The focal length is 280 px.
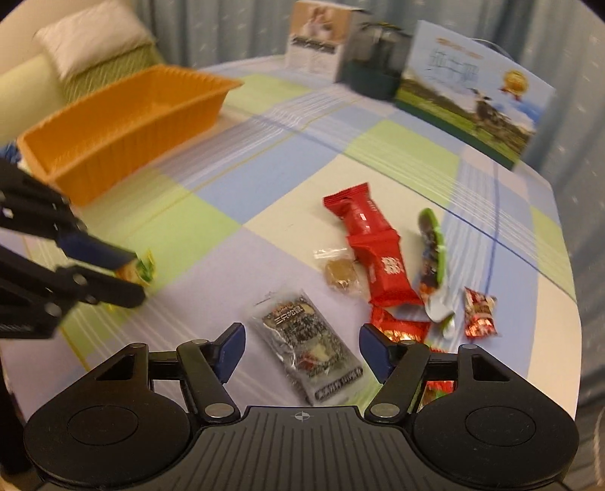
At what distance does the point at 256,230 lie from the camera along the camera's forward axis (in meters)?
0.239

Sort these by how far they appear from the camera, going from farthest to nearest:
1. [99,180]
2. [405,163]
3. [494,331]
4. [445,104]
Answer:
[445,104] → [405,163] → [99,180] → [494,331]

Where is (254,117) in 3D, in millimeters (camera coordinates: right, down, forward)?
(-69, -208, 369)

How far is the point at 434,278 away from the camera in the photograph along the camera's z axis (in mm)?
203

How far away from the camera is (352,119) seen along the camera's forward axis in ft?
1.329

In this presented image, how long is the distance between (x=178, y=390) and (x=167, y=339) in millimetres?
40

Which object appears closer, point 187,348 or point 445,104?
point 187,348

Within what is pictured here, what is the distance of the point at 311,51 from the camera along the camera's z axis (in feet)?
1.618

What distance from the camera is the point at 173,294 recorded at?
0.192 m

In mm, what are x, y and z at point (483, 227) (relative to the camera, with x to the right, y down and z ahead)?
(221, -41, 291)

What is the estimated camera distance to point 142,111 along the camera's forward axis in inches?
14.16

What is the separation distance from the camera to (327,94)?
0.467 m

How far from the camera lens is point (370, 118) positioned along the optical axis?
42.2 centimetres

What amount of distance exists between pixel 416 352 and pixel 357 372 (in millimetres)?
80

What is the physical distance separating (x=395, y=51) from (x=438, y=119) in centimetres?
16.0

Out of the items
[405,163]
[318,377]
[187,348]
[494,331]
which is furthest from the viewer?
[405,163]

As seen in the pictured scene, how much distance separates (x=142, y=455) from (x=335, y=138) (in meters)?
0.385

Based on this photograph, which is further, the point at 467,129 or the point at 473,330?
the point at 467,129

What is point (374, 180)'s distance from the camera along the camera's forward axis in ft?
1.011

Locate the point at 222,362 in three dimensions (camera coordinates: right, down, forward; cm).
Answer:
(-2.8, 3.6, 9.4)

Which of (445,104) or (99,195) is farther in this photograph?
(445,104)

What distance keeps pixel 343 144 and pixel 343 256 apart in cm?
19.2

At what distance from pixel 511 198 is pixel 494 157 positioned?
0.425 ft
